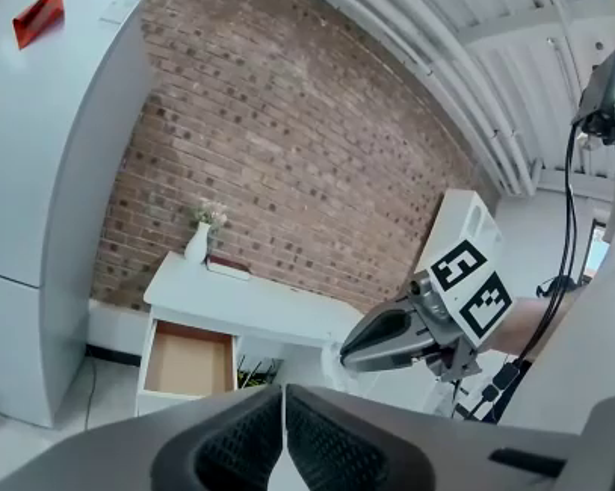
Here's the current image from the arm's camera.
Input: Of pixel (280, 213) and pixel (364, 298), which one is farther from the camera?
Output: pixel (364, 298)
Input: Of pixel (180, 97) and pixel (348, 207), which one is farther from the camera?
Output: pixel (348, 207)
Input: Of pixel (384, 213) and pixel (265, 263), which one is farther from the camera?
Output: pixel (384, 213)
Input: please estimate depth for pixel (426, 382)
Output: around 149 cm
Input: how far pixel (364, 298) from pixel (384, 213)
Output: around 72 cm
